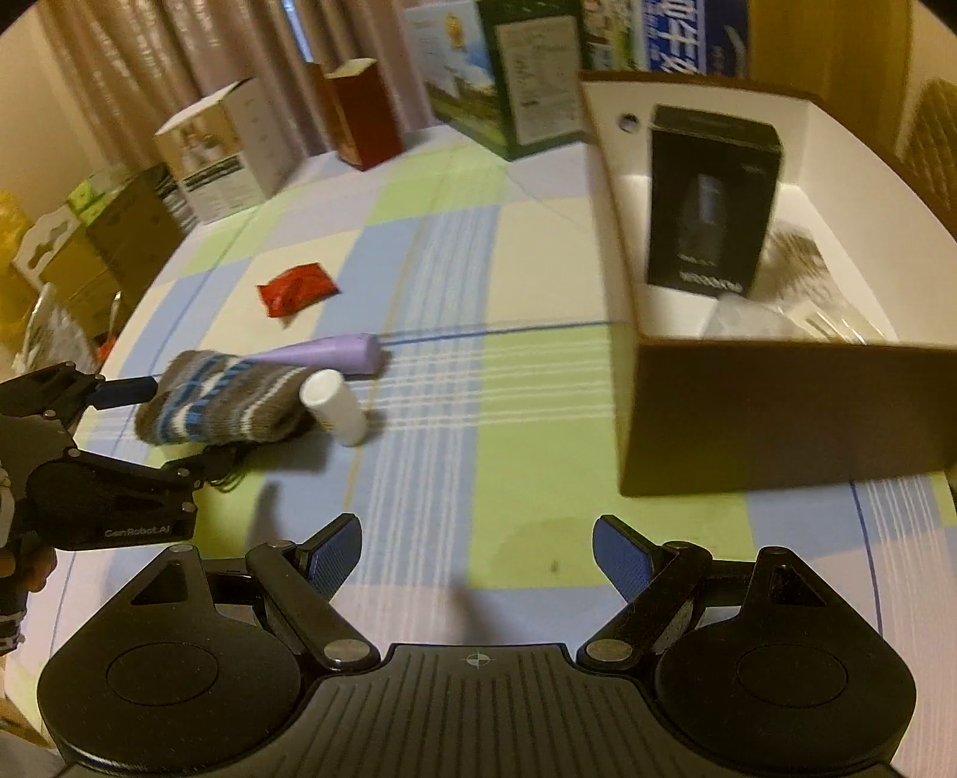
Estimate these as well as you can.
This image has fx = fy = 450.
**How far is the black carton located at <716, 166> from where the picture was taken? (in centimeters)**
19.5 cm

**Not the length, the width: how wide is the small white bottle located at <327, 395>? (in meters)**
0.026 m

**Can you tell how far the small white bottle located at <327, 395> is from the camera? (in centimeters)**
24.2 cm

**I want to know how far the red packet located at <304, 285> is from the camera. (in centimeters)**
35.7 cm

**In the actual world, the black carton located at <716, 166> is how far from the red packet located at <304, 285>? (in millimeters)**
326 mm

